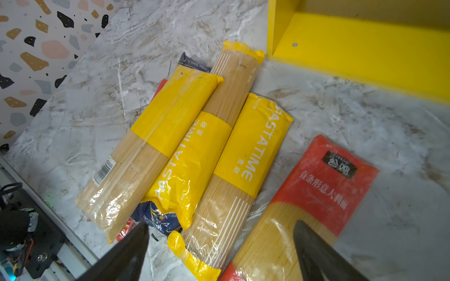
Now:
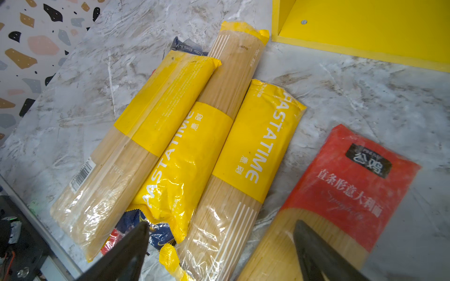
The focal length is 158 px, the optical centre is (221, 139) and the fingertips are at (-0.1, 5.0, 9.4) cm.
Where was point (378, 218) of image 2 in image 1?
[344, 210]
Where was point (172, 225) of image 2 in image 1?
[179, 215]
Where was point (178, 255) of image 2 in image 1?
[184, 240]
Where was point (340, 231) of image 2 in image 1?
[315, 220]
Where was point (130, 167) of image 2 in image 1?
[145, 165]
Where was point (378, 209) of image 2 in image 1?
[345, 203]
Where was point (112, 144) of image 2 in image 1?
[130, 145]
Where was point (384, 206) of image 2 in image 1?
[349, 200]
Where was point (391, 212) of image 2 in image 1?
[355, 206]
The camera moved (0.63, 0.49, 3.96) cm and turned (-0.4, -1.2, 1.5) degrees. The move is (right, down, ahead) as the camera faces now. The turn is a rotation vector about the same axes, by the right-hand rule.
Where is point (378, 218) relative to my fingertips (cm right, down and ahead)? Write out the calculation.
Same point in image 1: (344, 210)
Lens distortion: small
Without the rotation = (344, 210) rotated by (0.4, 1.2, -1.5) degrees = (351, 207)
Shift in x = 351 - 378 = -27 px
Pixels from centre = 351 - 221 = 130 px
Depth = (focal length * move right - pixels from centre * move ahead) / shift = (158 * 0.63 - 130 * 3.96) / (-27) = (99.54 - 514.8) / (-27) = -415.26 / (-27) = 15.4 cm
Right of the camera ≈ 15.4 cm
Down from the camera ≈ 7.2 cm
From the fingertips = (right, down, depth) - fingertips = (15.4, 7.2, 15.4) - (-0.1, 5.0, 9.4) = (15.5, 2.2, 6.0) cm
Is that point where the fingertips would close? no
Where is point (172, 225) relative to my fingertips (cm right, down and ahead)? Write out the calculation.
Same point in image 1: (179, 215)
Lens distortion: small
Without the rotation = (179, 215) rotated by (0.4, 1.2, -1.5) degrees = (185, 214)
Shift in x = 185 - 172 = 13 px
Pixels from centre = 185 - 221 = -36 px
Depth = (focal length * move right - pixels from centre * move ahead) / shift = (158 * 0.63 - (-36) * 3.96) / 13 = (99.54 - (-142.56)) / 13 = 242.1 / 13 = 18.6 cm
Right of the camera ≈ -5.8 cm
Down from the camera ≈ 9.5 cm
From the fingertips = (right, down, depth) - fingertips = (-5.8, 9.5, 18.6) - (-0.1, 5.0, 9.4) = (-5.7, 4.5, 9.2) cm
Is that point where the fingertips would close? no
